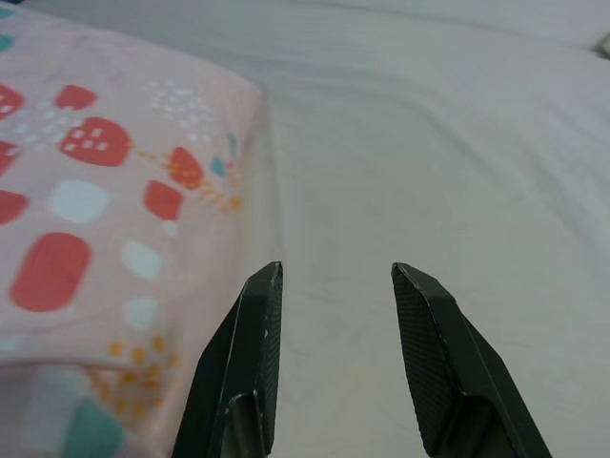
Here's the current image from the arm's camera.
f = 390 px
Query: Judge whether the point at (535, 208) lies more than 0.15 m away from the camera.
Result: Yes.
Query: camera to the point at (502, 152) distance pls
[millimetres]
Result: 416 mm.
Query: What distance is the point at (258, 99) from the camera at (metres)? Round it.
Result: 0.40 m.
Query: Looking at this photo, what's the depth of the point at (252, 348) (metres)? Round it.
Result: 0.08 m.
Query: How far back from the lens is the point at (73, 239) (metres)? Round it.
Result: 0.17 m.
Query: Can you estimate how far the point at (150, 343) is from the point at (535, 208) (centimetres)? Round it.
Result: 34 cm.
